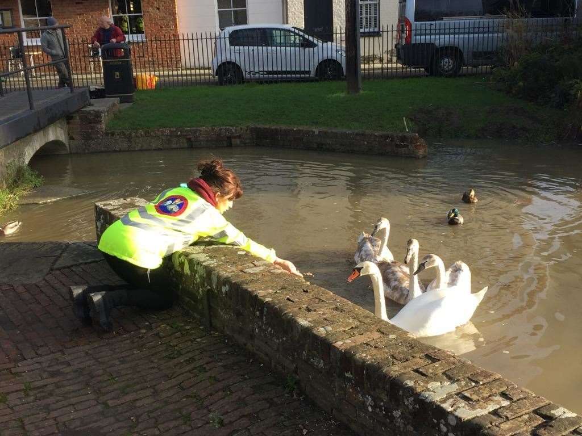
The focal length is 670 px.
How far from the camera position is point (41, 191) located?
1011 cm

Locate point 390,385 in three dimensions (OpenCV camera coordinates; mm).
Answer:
(457, 773, 3070)

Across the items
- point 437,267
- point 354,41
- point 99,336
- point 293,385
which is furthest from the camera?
point 354,41

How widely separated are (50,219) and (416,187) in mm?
5160

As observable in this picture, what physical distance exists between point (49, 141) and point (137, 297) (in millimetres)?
8586

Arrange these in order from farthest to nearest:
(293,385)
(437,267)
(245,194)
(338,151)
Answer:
(338,151) > (245,194) > (437,267) > (293,385)

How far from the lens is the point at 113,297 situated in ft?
15.4

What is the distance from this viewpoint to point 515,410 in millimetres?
2773

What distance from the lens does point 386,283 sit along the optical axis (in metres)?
6.47

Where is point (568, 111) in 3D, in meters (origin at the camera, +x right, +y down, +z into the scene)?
(5.52, -2.12, 13.26)

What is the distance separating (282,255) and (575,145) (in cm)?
773

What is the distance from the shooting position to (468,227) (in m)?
8.10

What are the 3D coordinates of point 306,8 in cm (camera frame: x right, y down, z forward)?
(57, -761, 2423)

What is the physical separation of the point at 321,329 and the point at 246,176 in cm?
739

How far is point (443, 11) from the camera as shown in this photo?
18.7 m

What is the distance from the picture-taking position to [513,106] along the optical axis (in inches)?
555

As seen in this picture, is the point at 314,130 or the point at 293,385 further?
the point at 314,130

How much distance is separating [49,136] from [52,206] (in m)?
3.16

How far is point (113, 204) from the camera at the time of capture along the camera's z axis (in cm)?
627

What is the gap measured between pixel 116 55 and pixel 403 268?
36.3 feet

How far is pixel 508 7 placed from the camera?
18453 mm

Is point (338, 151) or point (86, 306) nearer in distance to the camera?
point (86, 306)

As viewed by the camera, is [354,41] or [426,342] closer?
[426,342]
